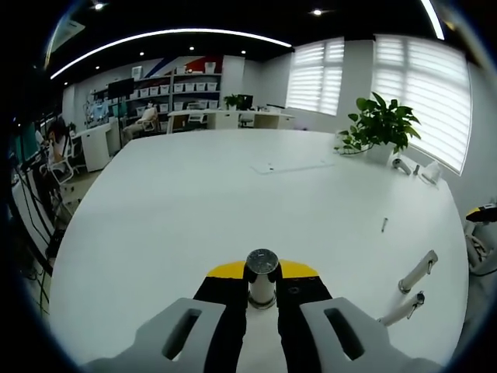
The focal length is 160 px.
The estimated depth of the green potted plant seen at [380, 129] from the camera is 59 centimetres.
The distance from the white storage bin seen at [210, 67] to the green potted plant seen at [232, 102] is 239 centimetres.
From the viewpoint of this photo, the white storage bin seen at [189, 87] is 387 centimetres away.
